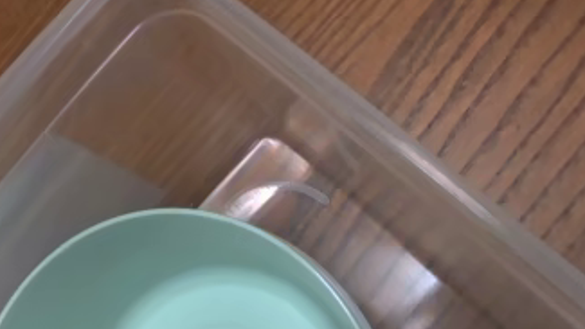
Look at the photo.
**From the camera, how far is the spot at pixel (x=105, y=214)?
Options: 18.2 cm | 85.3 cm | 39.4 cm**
18.2 cm

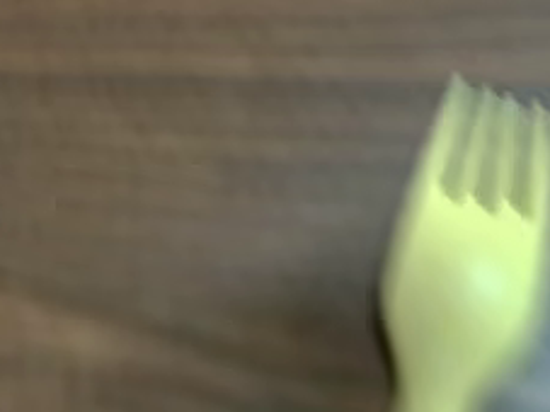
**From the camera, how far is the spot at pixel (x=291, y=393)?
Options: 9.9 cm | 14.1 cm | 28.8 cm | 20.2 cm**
14.1 cm

